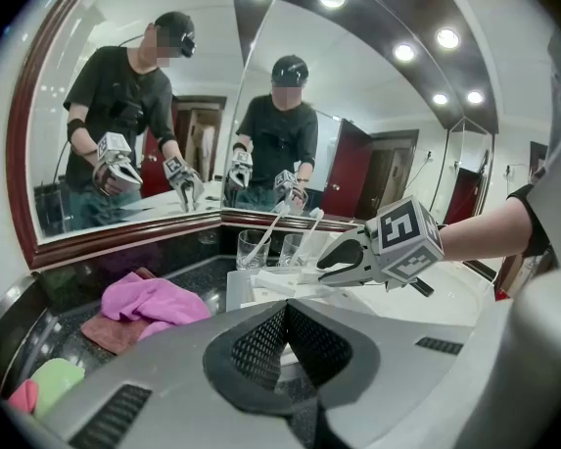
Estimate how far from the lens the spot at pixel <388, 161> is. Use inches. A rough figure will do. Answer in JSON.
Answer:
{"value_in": 63}
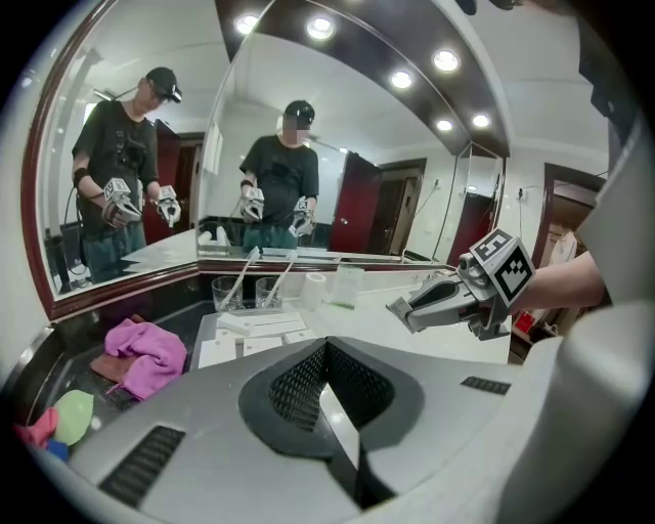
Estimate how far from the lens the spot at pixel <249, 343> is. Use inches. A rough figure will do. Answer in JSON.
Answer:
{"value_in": 10}
